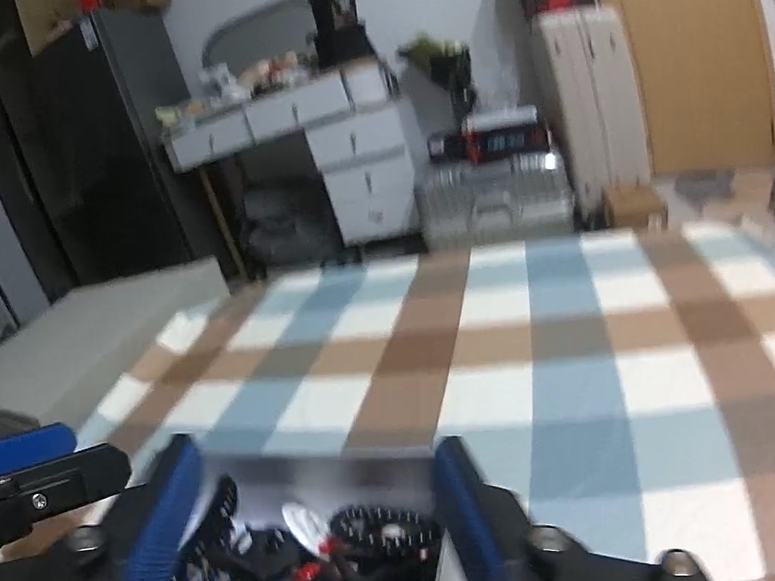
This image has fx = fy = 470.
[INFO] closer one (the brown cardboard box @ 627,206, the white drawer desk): The brown cardboard box
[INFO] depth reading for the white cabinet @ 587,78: 44.9 inches
